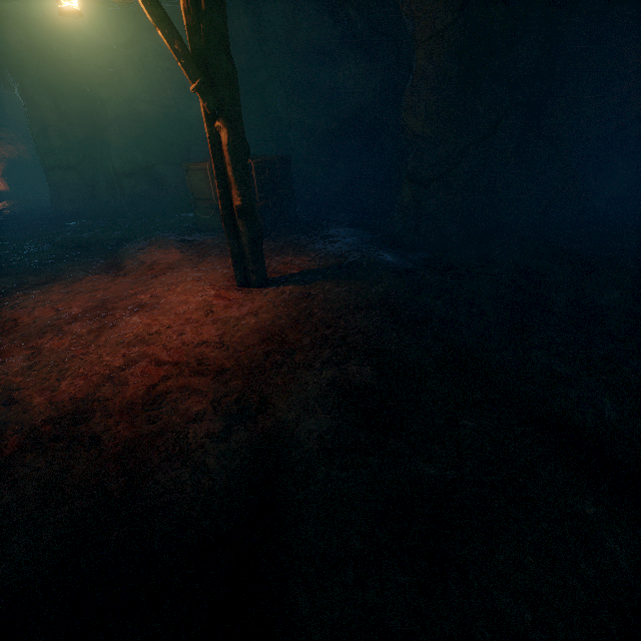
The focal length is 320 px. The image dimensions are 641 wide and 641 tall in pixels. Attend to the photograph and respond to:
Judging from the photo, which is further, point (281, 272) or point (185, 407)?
point (281, 272)

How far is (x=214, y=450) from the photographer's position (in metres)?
2.76

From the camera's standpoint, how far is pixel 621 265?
5.07m

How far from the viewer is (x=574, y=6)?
5863 millimetres

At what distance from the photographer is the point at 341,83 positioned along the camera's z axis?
875 cm

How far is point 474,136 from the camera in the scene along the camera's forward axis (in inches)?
246

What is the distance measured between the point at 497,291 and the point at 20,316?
7307mm

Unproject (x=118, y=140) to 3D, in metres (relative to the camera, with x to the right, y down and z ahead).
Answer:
(-6.53, -5.82, 10.38)

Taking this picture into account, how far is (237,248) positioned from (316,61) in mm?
7353

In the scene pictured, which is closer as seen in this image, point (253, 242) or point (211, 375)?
point (211, 375)

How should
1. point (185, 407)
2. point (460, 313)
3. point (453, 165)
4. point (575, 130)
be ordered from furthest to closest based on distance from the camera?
point (575, 130) > point (453, 165) > point (460, 313) > point (185, 407)

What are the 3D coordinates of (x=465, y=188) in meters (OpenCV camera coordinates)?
(2.94, -2.67, 6.50)

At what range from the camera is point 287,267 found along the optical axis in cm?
621

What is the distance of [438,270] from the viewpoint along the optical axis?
230 inches

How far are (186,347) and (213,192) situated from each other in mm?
5356

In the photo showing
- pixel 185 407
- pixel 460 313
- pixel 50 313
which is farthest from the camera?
pixel 50 313

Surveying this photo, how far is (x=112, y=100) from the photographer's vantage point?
10258 mm

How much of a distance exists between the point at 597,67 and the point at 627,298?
588 centimetres

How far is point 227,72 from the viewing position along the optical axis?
158 inches

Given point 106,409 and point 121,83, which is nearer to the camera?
point 106,409

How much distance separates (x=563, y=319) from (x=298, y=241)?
5369 millimetres

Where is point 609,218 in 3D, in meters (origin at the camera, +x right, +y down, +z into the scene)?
(6.88, -2.42, 7.64)

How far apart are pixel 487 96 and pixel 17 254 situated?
11.0 meters
